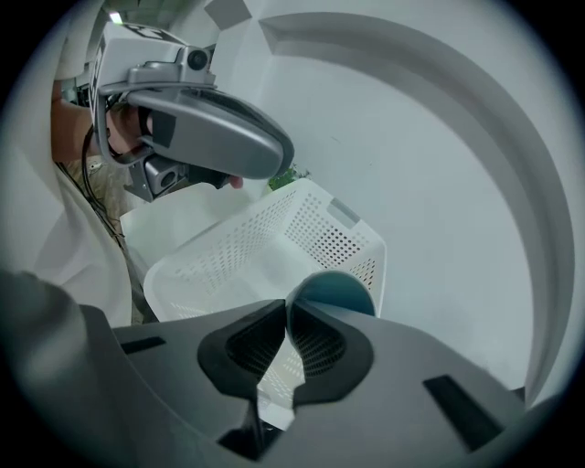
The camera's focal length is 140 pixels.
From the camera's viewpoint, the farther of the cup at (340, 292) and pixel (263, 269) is pixel (263, 269).
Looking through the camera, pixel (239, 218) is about 7.2 inches away.
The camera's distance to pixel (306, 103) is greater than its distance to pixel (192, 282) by 11.9 inches.
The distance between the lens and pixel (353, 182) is 20.8 inches.
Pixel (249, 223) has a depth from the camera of 8.6 inches.
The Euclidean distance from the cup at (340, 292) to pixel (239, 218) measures 6.1 inches.
